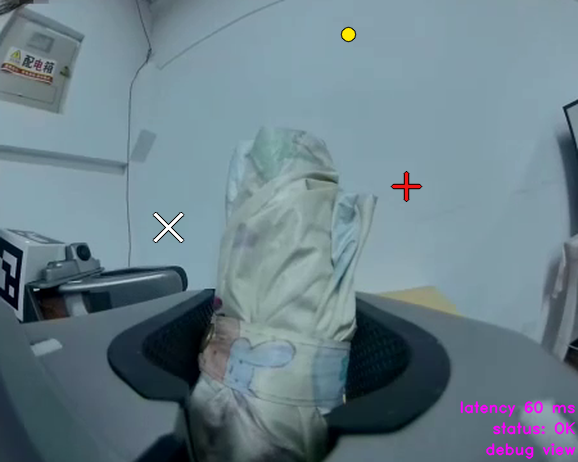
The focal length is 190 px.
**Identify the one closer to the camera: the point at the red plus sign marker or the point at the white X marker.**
the point at the red plus sign marker

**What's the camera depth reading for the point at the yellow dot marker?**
53.7 cm

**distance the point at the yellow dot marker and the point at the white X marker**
125.3 cm

